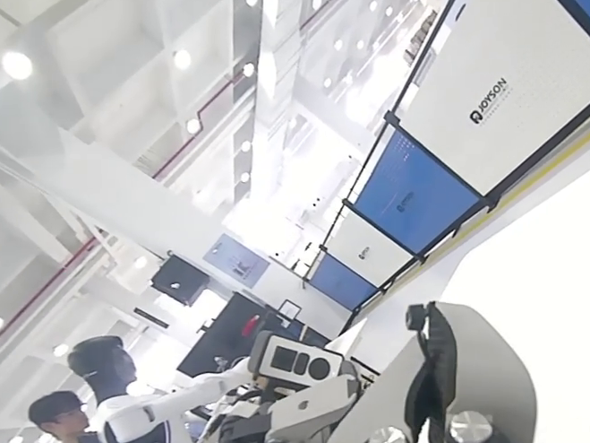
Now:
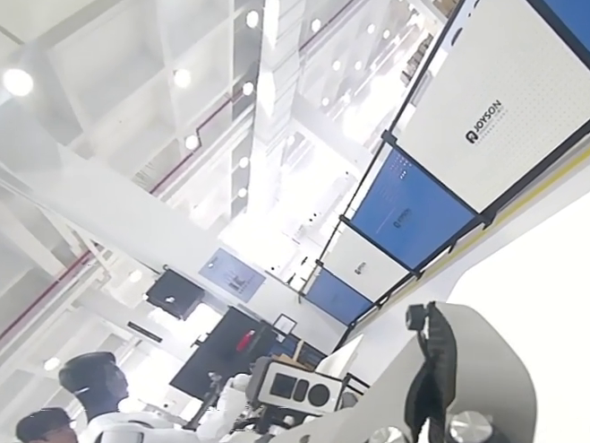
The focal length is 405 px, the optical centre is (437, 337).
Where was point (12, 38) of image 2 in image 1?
[10, 19]
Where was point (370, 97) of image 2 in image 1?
[372, 77]
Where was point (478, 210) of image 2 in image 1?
[482, 192]
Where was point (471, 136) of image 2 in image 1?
[475, 116]
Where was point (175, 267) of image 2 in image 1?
[179, 253]
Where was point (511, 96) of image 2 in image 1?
[516, 74]
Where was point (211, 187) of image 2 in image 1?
[214, 172]
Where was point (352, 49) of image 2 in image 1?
[354, 28]
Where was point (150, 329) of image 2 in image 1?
[157, 315]
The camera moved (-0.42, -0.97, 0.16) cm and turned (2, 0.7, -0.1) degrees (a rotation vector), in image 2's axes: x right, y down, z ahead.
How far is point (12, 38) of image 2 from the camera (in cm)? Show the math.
Same point in image 1: (10, 19)
Lens distortion: too large to triangulate
Estimated depth ≈ 428.2 cm
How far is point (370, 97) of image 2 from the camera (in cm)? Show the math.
Same point in image 1: (372, 77)
Lens distortion: small
Without the rotation = (372, 77) rotated by (-2, -0.7, 0.1) degrees = (369, 96)
Parallax in x = 369 - 370 = -1 px, too small to triangulate
Estimated depth ≈ 685.3 cm
